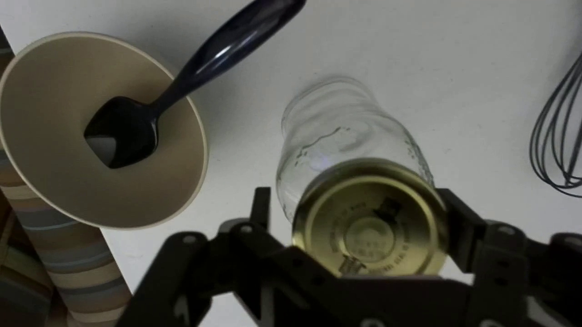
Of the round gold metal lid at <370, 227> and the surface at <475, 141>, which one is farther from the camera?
The surface at <475, 141>

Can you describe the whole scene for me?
A dark gripper is around the gold lid of a clear glass jar above a white surface. To the left is a beige bowl with a black spoon in it, and part of a wire whisk shows at the right edge. Some striped fabric is visible in the lower left, beyond the edge of the white surface.

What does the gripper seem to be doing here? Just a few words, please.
Gripping a glass jar's lid

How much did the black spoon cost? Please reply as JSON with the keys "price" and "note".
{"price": null, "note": "The photo doesn't show what the spoon cost, so I can't tell."}

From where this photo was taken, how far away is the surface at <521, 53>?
~0.272 m

